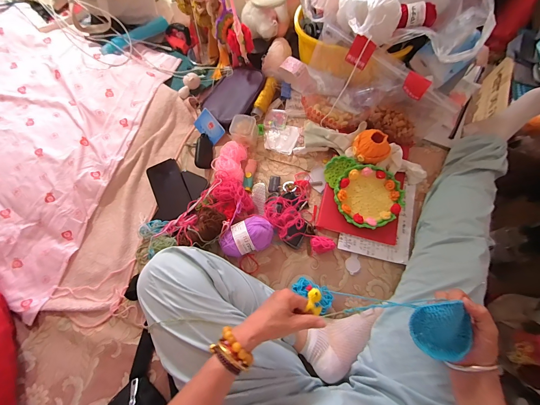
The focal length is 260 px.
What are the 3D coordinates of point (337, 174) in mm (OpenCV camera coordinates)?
(161, -66, 627)

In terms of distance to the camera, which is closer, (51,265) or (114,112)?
(51,265)

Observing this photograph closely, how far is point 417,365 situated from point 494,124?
581mm

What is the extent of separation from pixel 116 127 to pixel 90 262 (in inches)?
13.37

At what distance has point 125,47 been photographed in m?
0.745

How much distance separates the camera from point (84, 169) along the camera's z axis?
25.00 inches

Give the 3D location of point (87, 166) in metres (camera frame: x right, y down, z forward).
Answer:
(-0.441, -0.087, 0.639)

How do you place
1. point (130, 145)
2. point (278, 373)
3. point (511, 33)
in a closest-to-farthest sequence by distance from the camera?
point (278, 373)
point (130, 145)
point (511, 33)

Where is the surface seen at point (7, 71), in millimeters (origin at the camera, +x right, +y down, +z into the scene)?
(-756, -377, 763)

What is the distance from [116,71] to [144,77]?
3.20 inches

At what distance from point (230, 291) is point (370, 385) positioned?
0.912 ft

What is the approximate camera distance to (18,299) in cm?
56.6

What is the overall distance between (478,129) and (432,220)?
0.943 ft

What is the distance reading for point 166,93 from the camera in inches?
27.38

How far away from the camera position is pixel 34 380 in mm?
520

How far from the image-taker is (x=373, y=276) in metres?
0.578

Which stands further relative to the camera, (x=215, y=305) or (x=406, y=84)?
(x=406, y=84)

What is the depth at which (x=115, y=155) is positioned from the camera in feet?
2.146

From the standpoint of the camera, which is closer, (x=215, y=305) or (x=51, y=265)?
(x=215, y=305)

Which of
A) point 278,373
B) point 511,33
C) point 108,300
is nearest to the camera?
point 278,373

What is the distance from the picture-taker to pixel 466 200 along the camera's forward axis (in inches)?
22.94

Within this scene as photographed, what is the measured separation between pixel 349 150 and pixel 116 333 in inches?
25.35

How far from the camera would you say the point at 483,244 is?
0.509 meters
